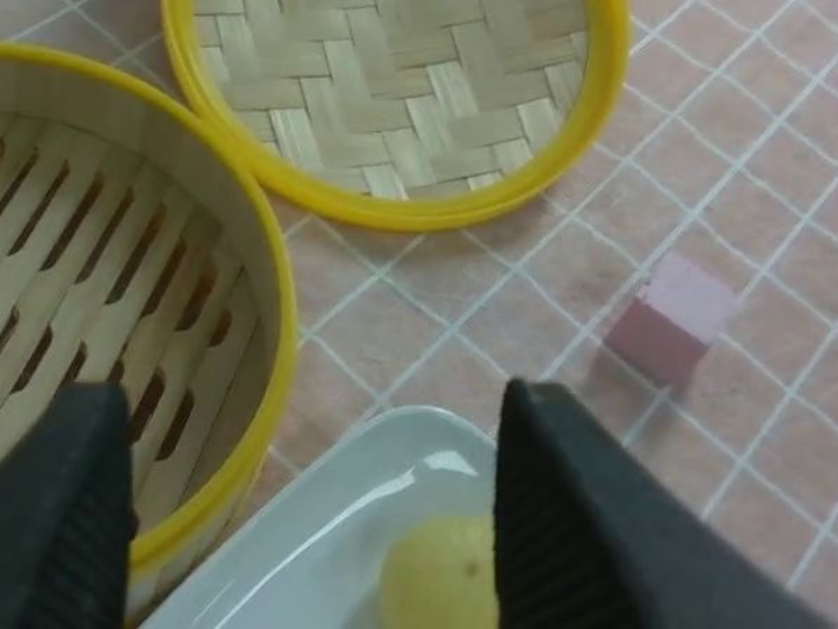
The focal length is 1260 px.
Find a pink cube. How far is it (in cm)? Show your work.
Pixel: (667, 329)
Opposite edges: (639, 368), (704, 273)
Span in the image = sqrt((704 - 639)**2 + (368 - 273)**2) = 115 px
Physical span ~ 4.9 cm
Distance = focal length * physical span / span in the image = 1260 * 4.9 / 115 = 53.7 cm
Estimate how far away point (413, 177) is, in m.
0.58
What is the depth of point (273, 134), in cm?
57.2
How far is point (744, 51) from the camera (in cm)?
69.5
